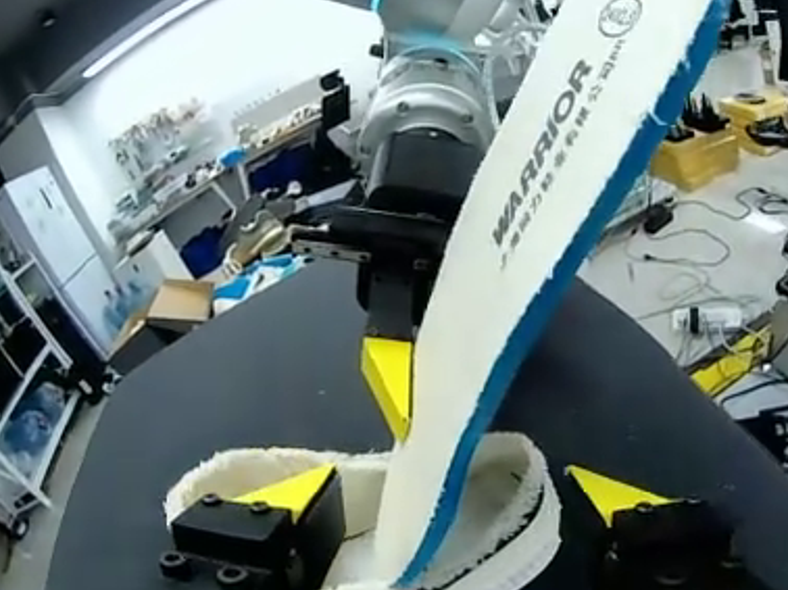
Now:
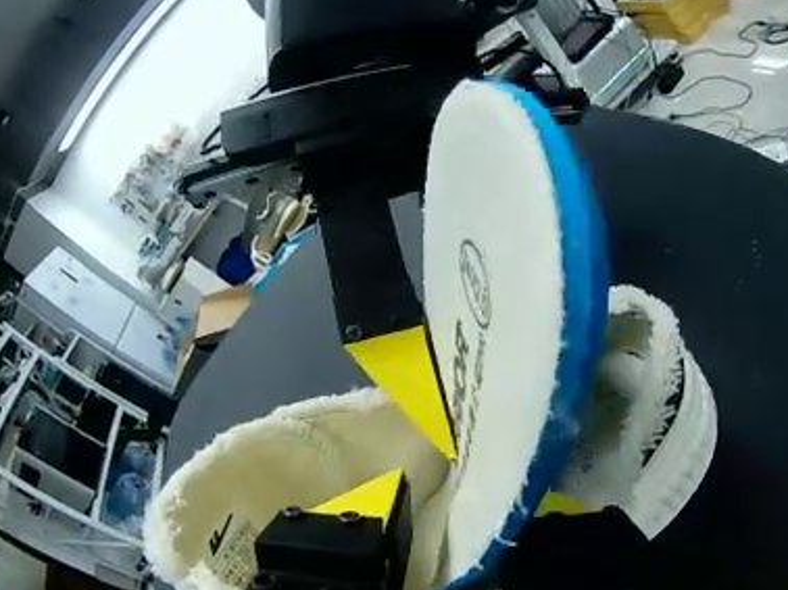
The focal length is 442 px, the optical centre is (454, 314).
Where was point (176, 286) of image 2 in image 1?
[139, 253]
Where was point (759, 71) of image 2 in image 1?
[743, 236]
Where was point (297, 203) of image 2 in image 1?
[281, 229]
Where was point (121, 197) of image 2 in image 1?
[120, 145]
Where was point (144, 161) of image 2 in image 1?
[154, 121]
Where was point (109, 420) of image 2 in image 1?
[34, 353]
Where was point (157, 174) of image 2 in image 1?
[160, 137]
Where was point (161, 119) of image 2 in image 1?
[184, 89]
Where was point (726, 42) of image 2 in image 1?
[722, 200]
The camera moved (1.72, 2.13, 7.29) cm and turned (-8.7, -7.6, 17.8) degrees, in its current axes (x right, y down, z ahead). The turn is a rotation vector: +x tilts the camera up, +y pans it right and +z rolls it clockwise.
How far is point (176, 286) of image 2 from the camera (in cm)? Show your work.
In image 1: (139, 253)
Lens distortion: too large to triangulate
Depth: about 301.5 cm
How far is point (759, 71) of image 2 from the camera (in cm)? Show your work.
In image 1: (743, 236)
Lens distortion: too large to triangulate
Depth: about 117.1 cm
